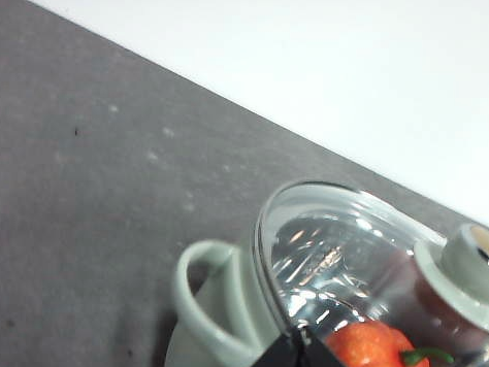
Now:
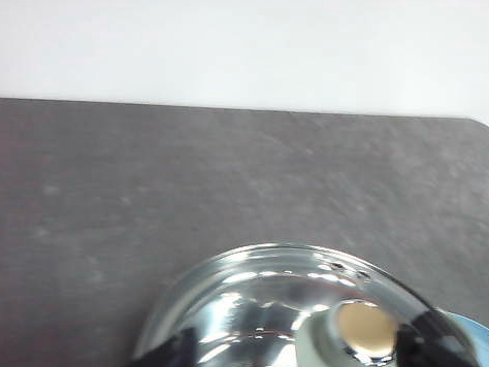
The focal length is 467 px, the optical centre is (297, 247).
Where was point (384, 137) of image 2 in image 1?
[454, 227]
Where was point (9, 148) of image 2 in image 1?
[144, 92]
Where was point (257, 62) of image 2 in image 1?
[367, 116]
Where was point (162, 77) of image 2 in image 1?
[284, 97]
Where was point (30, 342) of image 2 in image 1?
[118, 224]
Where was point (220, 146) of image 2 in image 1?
[313, 169]
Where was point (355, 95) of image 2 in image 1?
[438, 182]
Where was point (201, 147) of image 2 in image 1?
[298, 162]
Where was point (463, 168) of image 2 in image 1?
out of view
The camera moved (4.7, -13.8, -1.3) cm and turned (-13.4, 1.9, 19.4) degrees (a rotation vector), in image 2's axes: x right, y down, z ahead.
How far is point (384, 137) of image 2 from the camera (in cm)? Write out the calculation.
In image 1: (454, 227)
Lens distortion: small
Corrected for the turn = (454, 227) rotated by (13.4, -1.9, -19.4) degrees = (410, 66)
Shift in y = 66 − 137 = -71 px
Pixels from centre = 66 − 247 = -181 px
Depth = (focal length × move down − pixels from centre × move ahead) ÷ shift = (467 × (-13.8) − (-181) × (-1.3)) ÷ (-71) = (-6444.6 − 235.3) ÷ (-71) = -6679.9 ÷ (-71) = 94.1 cm
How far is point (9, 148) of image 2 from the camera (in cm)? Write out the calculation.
In image 1: (144, 92)
Lens distortion: small
Corrected for the turn = (144, 92) rotated by (13.4, -1.9, -19.4) degrees = (43, 30)
Shift in y = 30 − 148 = -118 px
Pixels from centre = 30 − 247 = -217 px
Depth = (focal length × move down − pixels from centre × move ahead) ÷ shift = (467 × (-13.8) − (-217) × (-1.3)) ÷ (-118) = (-6444.6 − 282.1) ÷ (-118) = -6726.7 ÷ (-118) = 57.0 cm
